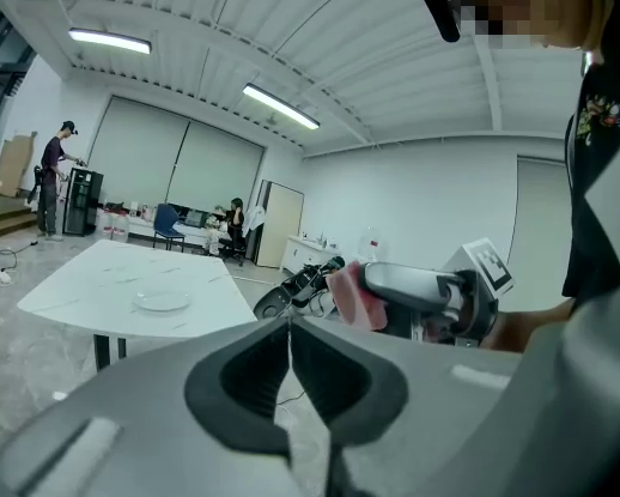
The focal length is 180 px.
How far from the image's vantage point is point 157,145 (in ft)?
8.278

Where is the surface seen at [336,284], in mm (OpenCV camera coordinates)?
(29, 39, 197)

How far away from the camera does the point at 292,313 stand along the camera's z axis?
80.21 inches

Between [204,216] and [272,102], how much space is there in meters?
2.873

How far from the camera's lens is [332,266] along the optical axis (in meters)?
2.186

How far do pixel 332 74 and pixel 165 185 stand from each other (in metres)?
3.631

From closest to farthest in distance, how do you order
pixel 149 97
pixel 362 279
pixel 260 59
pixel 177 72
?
pixel 362 279, pixel 260 59, pixel 177 72, pixel 149 97

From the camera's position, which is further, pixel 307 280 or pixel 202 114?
pixel 202 114

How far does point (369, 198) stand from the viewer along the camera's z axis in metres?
2.956

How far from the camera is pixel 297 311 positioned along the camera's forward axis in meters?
2.066

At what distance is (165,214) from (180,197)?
3.613 feet

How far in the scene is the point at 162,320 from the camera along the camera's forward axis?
16.03 inches

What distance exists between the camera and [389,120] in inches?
90.43

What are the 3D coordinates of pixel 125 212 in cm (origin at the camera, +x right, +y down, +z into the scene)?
(-327.1, -55.1, 220.7)

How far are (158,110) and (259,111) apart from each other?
7.167 ft

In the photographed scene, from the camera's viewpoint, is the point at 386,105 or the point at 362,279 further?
the point at 386,105

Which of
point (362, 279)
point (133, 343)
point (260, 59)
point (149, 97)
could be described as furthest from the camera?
point (149, 97)

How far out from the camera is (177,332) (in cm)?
39.9

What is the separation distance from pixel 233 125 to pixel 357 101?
2610mm

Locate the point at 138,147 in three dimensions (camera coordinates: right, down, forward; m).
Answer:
(-3.371, -1.928, 2.285)

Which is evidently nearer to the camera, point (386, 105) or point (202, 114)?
point (386, 105)

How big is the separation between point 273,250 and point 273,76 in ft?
10.448

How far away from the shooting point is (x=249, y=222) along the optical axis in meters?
3.268
